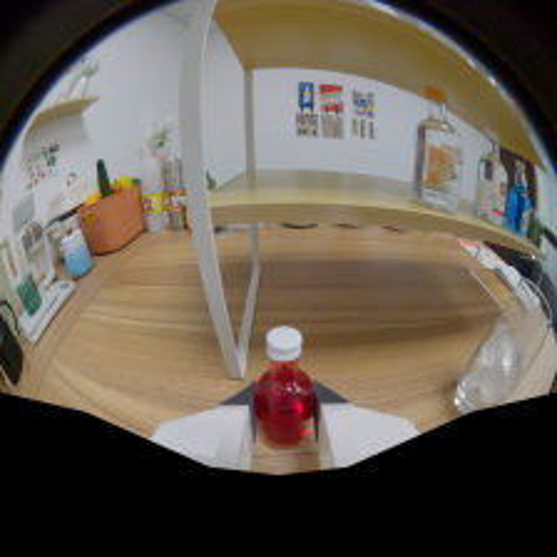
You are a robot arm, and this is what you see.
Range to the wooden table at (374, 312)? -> 26.3 cm
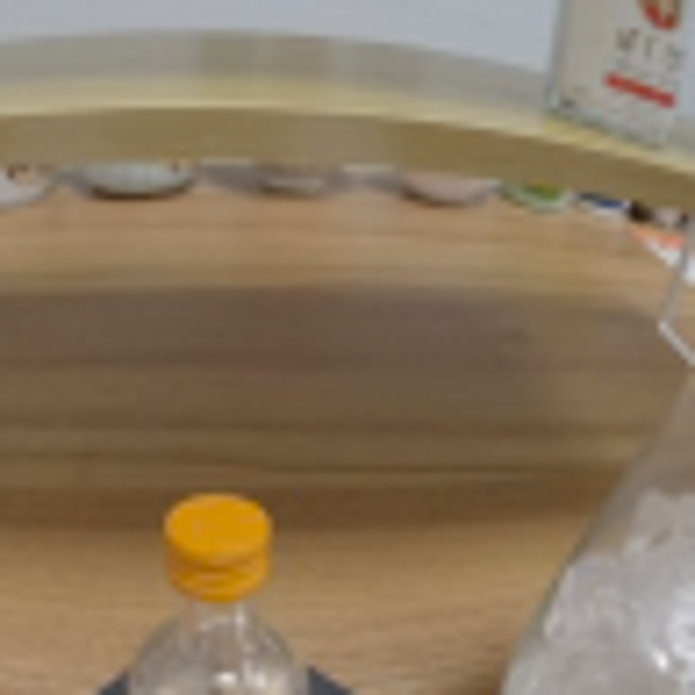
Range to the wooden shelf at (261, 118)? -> 10.7 cm
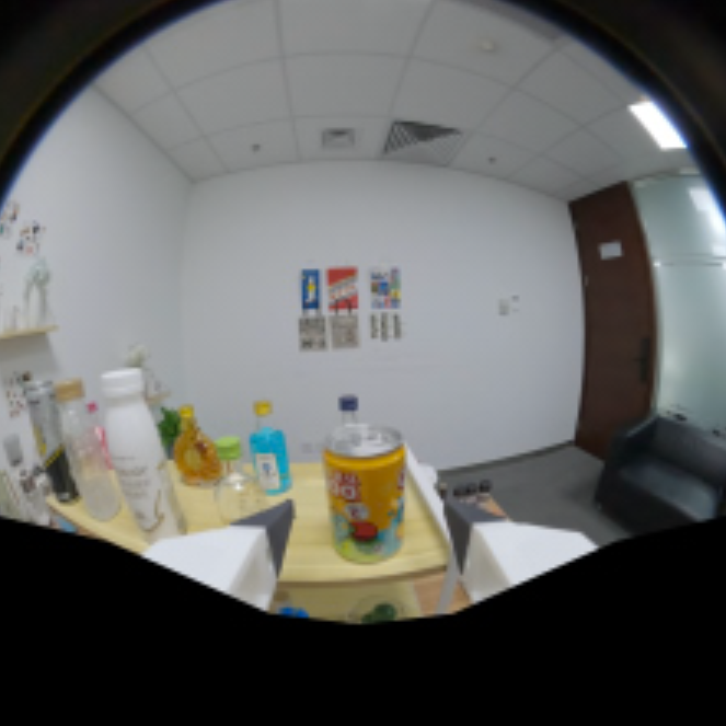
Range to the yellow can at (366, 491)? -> 16.0 cm
